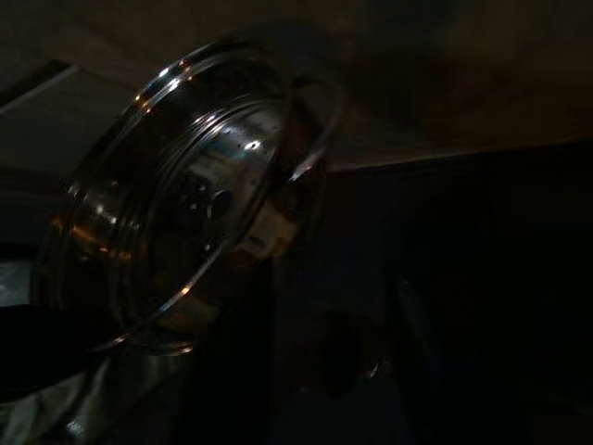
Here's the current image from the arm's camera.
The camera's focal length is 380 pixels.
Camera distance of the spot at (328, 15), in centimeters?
25.1 centimeters.
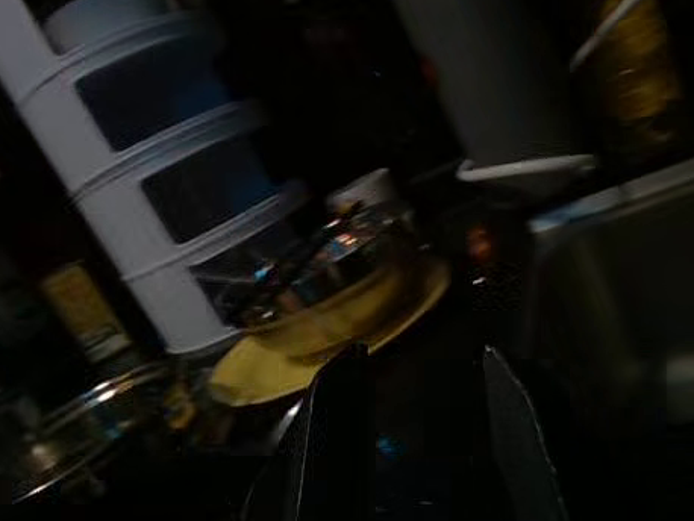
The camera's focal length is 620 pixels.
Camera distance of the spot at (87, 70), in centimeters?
61.5 centimeters.
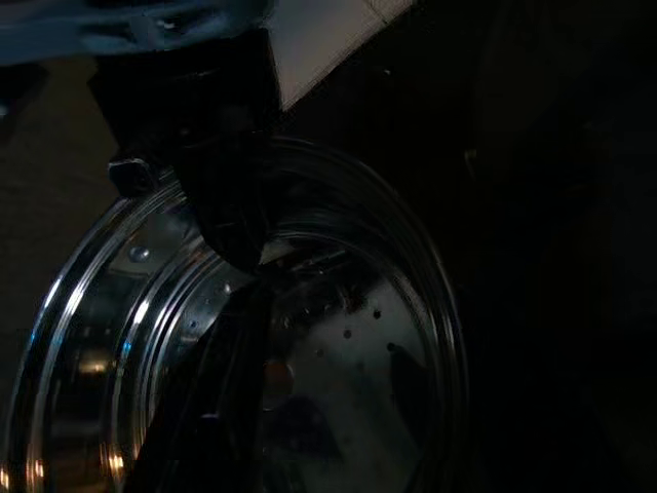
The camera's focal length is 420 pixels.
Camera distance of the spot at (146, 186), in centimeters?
10.3 centimeters.
